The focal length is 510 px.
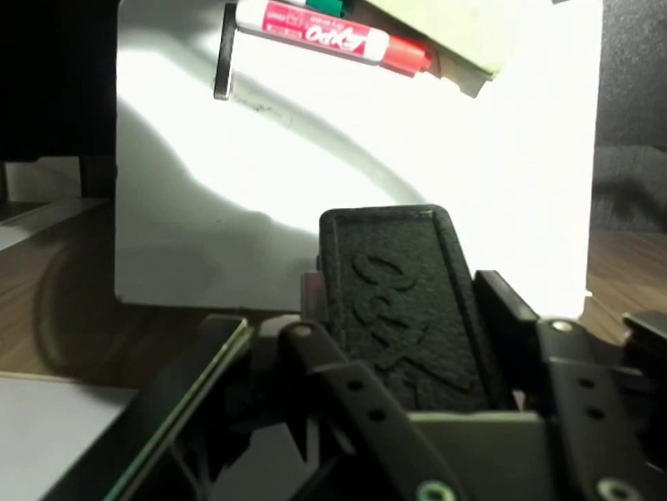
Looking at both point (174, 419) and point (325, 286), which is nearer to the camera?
point (174, 419)

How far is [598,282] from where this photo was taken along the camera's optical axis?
906 mm

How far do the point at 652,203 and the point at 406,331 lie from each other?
132.6cm

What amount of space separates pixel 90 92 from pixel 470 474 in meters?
0.368

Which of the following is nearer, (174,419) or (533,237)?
(174,419)

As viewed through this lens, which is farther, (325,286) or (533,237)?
(533,237)

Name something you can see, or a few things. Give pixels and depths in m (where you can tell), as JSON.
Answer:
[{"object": "green-capped marker", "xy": [326, 7]}, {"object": "table", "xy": [183, 250], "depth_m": 0.346}, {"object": "small white tabletop", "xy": [531, 194], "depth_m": 0.318}, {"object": "short black bar", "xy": [226, 55], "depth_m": 0.322}, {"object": "red Expo dry-erase marker", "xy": [326, 34], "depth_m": 0.304}]

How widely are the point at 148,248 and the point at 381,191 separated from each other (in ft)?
0.535

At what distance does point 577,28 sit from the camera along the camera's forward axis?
0.300 m

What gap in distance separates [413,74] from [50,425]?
0.445 m

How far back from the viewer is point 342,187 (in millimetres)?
330

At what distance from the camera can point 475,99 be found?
12.33 inches

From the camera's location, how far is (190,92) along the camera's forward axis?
0.329 m

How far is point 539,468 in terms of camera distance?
8.5 cm

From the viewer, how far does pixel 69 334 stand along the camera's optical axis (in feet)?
2.105

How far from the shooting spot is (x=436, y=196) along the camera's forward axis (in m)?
0.326

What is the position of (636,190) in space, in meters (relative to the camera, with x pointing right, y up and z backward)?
(0.720, 0.143, -1.239)

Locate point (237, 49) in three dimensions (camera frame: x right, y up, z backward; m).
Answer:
(-0.060, 0.127, -0.320)
